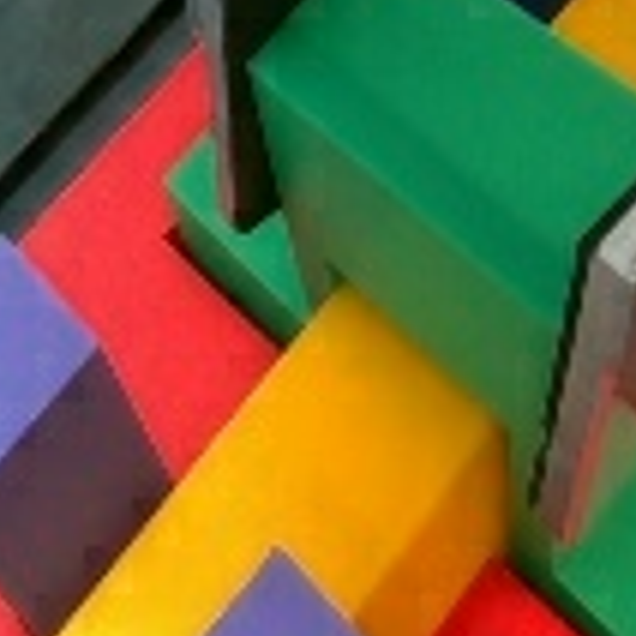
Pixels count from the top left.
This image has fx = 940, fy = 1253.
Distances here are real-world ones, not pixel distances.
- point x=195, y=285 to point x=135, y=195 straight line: 3.1 cm
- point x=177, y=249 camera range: 23.4 cm
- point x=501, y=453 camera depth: 15.6 cm
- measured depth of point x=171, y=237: 23.2 cm
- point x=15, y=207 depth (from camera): 34.0 cm
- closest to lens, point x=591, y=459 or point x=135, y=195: point x=591, y=459
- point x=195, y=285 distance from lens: 22.0 cm
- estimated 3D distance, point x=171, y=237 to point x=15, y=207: 12.9 cm
